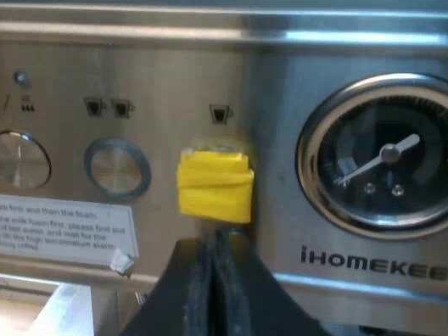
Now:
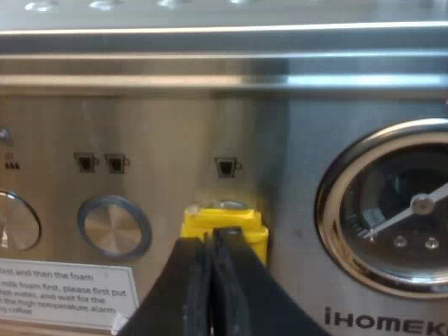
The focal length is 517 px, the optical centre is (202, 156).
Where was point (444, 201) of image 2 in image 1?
[409, 151]
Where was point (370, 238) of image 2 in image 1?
[343, 184]
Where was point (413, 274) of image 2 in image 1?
[380, 217]
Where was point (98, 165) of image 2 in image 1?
[105, 110]
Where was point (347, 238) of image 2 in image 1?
[323, 183]
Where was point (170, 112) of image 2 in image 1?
[172, 62]
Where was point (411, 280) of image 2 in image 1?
[377, 222]
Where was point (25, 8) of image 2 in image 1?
out of view
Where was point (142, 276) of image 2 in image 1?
[141, 215]
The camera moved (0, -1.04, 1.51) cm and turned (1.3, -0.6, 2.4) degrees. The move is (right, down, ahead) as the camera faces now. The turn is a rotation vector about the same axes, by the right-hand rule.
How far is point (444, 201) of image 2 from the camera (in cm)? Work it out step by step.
In image 1: (409, 151)
Lens distortion: small
With the camera's turn undone = (409, 151) rotated by (-1.3, 0.6, -2.4) degrees = (415, 154)
Parallax in y = 154 - 201 = -47 px
Pixels from centre = 154 - 156 = -2 px
Depth = (focal length * move down - pixels from centre * move ahead) / parallax = (517 * (-1.04) - (-2) * 1.51) / (-47) = (-537.68 - (-3.02)) / (-47) = -534.66 / (-47) = 11.4 cm
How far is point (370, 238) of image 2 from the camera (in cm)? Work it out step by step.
In image 1: (343, 184)
Lens distortion: small
With the camera's turn undone = (343, 184) rotated by (-1.3, 0.6, -2.4) degrees = (350, 190)
Parallax in y = 190 - 238 = -48 px
Pixels from centre = 190 - 156 = 34 px
Depth = (focal length * move down - pixels from centre * move ahead) / parallax = (517 * (-1.04) - 34 * 1.51) / (-48) = (-537.68 - 51.34) / (-48) = -589.02 / (-48) = 12.3 cm
